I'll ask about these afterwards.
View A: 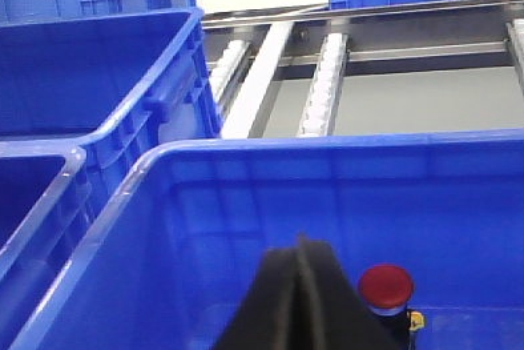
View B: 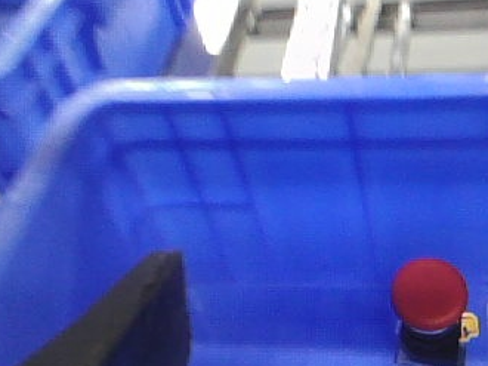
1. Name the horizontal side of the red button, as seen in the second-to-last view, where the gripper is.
left
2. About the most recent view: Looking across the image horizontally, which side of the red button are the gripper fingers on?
left
